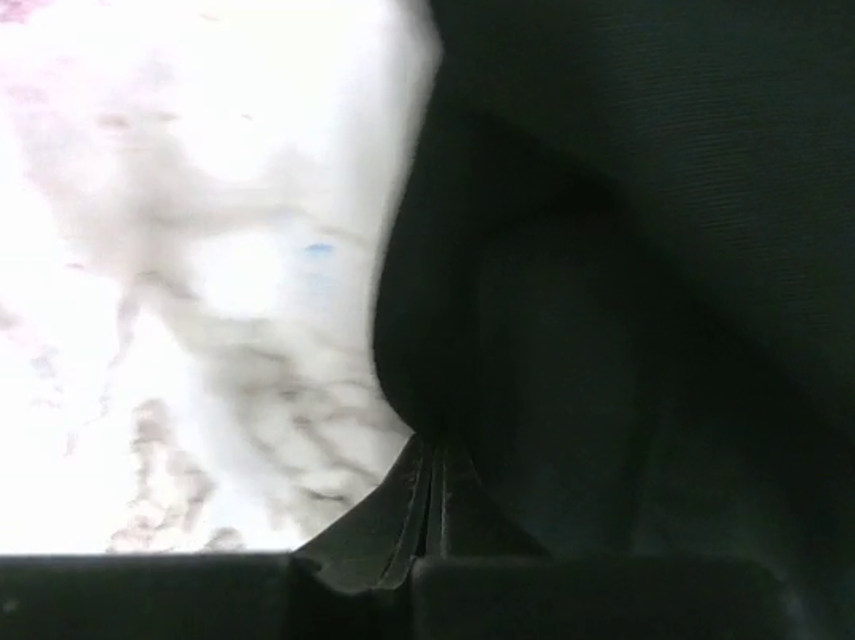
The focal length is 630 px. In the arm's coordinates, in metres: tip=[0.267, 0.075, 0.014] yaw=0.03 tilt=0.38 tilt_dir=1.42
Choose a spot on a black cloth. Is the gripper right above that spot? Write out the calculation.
Black cloth: pixel (674, 275)
Where the gripper would land: (436, 443)
Gap right in the picture ≈ 0.051 m
Gap up in the picture ≈ 0.041 m
Picture right, in the arm's axes = (cos(yaw), sin(yaw)) = (cos(0.03), sin(0.03)) = (1.000, 0.030)
Picture up, in the arm's axes = (-sin(yaw), cos(yaw)) = (-0.030, 1.000)
Move = gap right × picture right + gap up × picture up = 0.051 × (1.000, 0.030) + 0.041 × (-0.030, 1.000) = (0.050, 0.043) m
Target = tip + move = (0.267, 0.075) + (0.050, 0.043) = (0.317, 0.118) m
Distance to move = √(0.050² + 0.043²) = 0.066 m
Lined up (within 0.02 m)? 0.066 ≥ 0.02, so no
